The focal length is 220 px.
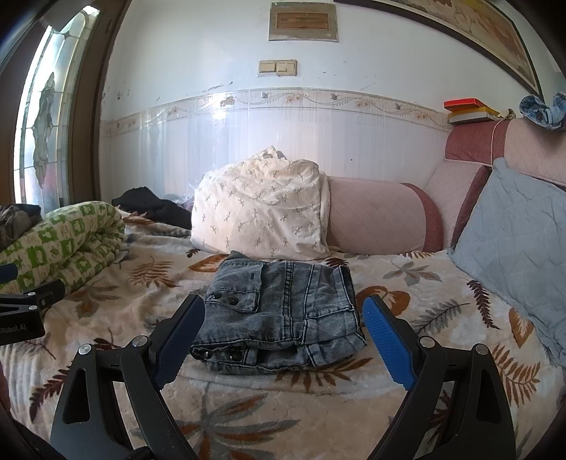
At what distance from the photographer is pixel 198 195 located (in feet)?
2.05

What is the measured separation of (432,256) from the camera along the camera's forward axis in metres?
0.58

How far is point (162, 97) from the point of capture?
828 millimetres

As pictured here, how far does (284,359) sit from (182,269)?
1.104 feet

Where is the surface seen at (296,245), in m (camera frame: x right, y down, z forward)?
(0.037, 0.022, 0.539)

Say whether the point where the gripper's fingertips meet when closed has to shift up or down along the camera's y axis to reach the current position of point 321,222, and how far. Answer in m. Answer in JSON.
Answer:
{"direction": "up", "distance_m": 0.074}

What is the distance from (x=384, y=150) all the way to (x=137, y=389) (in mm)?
1013

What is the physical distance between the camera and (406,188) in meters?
0.70

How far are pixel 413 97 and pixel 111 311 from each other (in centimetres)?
127.3

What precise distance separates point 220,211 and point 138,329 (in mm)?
380

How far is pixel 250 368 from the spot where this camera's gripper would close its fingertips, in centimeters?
14.7

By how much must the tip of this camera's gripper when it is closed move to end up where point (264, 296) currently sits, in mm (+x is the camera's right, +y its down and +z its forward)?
(-26, 48, 169)

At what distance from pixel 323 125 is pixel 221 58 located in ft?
1.97

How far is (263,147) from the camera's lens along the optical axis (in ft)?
2.88

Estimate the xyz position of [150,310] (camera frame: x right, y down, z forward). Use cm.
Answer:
(-23.0, 13.0, 31.5)

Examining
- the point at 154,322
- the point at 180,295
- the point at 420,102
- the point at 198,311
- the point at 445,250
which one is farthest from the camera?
the point at 420,102

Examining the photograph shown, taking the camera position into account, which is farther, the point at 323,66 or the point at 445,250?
the point at 323,66

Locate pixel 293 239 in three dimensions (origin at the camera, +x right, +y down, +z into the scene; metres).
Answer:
(0.028, 0.008, 0.540)

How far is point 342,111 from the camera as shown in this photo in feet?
2.59

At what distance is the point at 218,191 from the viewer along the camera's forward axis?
0.61 m

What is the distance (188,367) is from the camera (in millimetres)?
220

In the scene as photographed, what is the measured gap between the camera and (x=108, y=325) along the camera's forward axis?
25.1cm

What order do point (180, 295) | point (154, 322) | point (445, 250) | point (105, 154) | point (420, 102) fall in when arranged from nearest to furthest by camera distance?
point (154, 322), point (180, 295), point (445, 250), point (420, 102), point (105, 154)

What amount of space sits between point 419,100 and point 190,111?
1.09 meters

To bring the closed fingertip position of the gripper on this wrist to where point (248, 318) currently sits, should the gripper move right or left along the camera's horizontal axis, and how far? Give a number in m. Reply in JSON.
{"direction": "left", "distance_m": 0.043}
